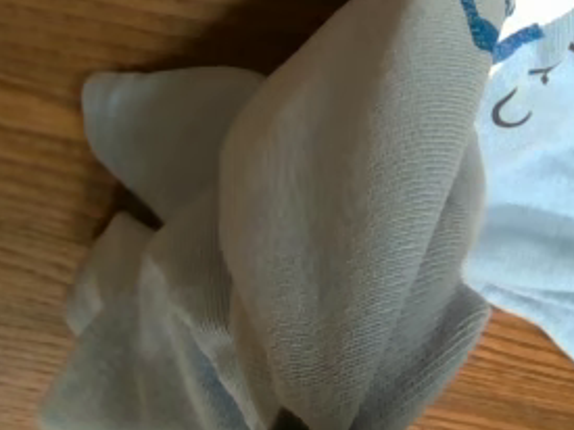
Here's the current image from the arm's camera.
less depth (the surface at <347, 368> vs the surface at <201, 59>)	The surface at <347, 368>
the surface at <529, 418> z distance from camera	27 cm
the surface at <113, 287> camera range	21 cm
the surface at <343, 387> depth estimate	9 cm
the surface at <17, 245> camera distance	22 cm
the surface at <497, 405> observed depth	26 cm
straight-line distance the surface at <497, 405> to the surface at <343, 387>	20 cm
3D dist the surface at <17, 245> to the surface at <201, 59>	8 cm
